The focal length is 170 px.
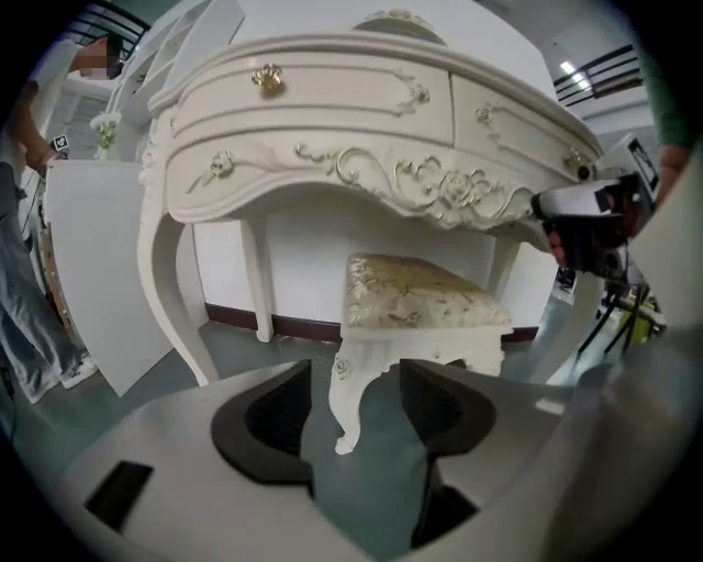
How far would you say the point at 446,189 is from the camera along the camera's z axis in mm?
141

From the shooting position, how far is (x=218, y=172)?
0.129 metres

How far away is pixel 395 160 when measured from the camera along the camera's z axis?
13.9 centimetres

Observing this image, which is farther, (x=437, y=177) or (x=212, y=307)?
(x=212, y=307)

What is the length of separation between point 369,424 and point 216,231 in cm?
92.7

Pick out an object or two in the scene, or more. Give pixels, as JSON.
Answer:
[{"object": "stool", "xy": [424, 295]}]

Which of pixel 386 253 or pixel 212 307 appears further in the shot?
pixel 212 307

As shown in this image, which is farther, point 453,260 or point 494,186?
point 453,260

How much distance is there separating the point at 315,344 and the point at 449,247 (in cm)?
67.0

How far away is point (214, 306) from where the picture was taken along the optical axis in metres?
0.717

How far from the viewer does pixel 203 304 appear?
2.276 feet

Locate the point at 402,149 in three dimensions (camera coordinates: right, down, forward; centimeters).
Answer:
(4.8, -13.0, 13.6)

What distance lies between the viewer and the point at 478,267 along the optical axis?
565mm

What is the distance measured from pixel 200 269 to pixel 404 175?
961 mm

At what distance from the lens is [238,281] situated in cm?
65.3

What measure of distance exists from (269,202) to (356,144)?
112mm

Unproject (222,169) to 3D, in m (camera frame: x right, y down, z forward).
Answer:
(-0.138, -0.117, 0.128)

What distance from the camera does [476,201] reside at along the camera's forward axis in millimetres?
144
